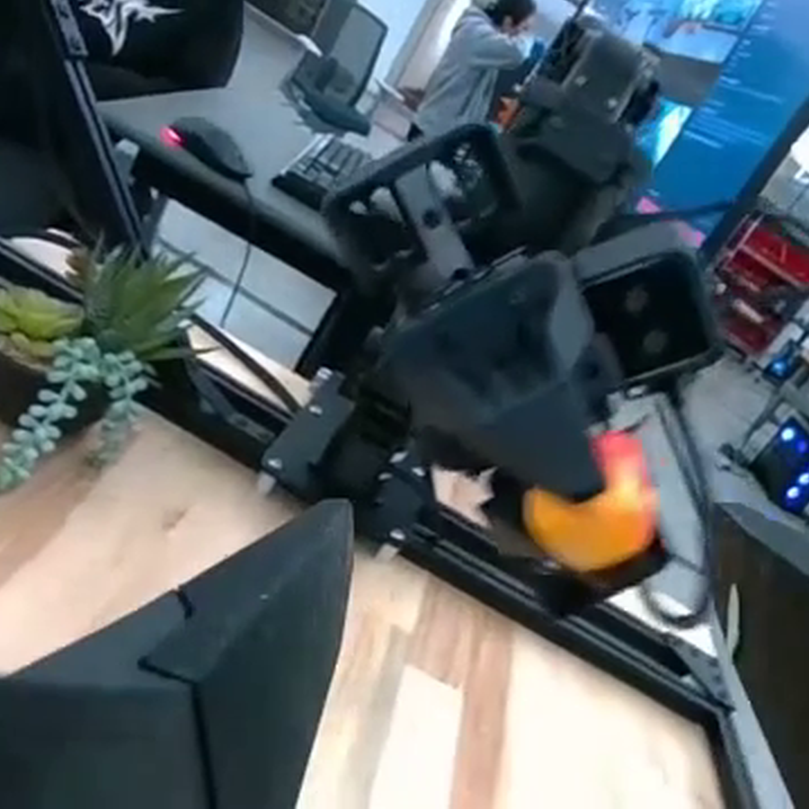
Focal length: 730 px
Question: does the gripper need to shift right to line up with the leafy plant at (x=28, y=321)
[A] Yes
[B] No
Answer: B

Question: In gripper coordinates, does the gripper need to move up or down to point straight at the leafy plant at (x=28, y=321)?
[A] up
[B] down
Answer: B

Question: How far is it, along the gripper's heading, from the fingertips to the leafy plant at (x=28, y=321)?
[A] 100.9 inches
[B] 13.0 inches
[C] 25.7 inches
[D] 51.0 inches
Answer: B

